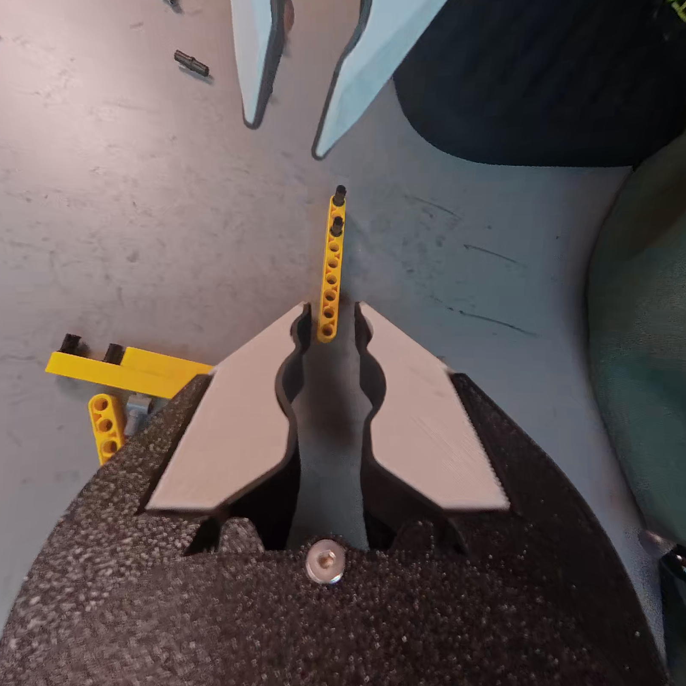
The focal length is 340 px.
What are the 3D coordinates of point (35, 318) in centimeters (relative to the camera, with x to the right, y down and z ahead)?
(-12.3, -1.0, 13.5)

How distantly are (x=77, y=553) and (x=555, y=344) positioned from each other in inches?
7.83

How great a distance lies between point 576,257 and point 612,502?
0.126 meters

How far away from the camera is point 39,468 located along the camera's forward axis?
12.3 centimetres

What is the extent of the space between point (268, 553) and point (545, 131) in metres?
0.231

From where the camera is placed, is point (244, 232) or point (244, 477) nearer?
point (244, 477)

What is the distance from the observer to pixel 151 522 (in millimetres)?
60

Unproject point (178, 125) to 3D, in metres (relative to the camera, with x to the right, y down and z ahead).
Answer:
(-0.080, -0.106, 0.166)

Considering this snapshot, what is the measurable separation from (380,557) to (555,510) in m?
0.035

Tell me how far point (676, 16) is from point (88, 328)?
1.225 ft

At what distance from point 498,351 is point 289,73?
0.605 ft

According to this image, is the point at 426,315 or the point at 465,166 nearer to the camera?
the point at 426,315

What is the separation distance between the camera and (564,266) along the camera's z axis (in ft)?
0.626

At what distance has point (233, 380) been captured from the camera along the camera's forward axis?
93 mm

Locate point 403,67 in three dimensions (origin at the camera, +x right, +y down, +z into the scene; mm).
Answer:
(33, -150, 188)

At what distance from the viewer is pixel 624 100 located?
19.9 centimetres

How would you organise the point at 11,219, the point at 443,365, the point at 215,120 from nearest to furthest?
the point at 443,365 → the point at 11,219 → the point at 215,120

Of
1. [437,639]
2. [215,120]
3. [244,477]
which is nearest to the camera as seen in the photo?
[437,639]

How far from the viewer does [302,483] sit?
0.460ft

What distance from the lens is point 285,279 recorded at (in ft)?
0.522

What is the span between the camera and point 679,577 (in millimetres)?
143

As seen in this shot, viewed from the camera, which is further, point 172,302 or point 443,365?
point 172,302

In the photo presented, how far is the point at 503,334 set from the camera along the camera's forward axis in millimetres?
174
